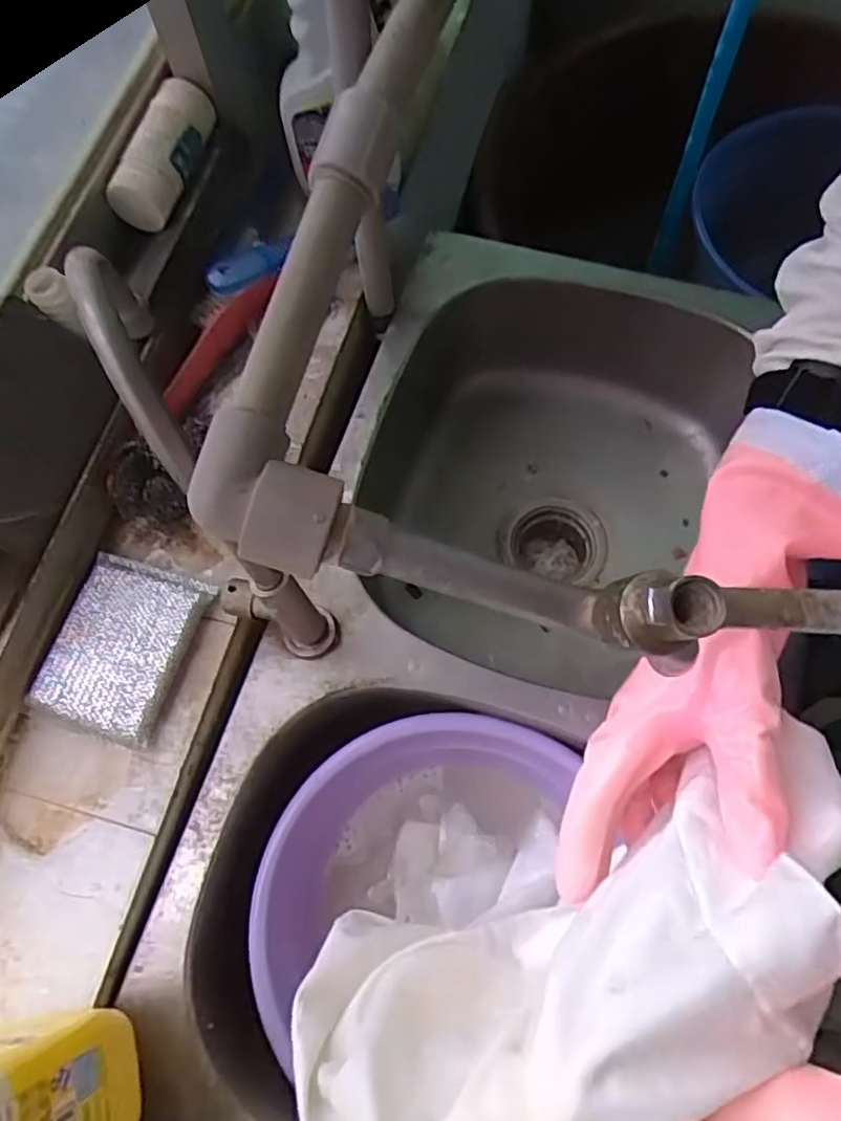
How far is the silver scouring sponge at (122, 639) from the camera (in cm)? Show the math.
Edges: (159, 567), (82, 730)
Physical span: about 13.2 cm
Apparent span = sqrt((159 - 82)^2 + (730 - 567)^2) = 180 px
Focal length: about 700 px
Distance = focal length * physical span / apparent span = 700 * 13.2 / 180 = 51.3 cm
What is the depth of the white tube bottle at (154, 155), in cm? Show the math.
Edges: (200, 87), (127, 225)
Physical span: about 12.5 cm
Apparent span = sqrt((200 - 127)^2 + (225 - 87)^2) = 156 px
Distance = focal length * physical span / apparent span = 700 * 12.5 / 156 = 56.1 cm
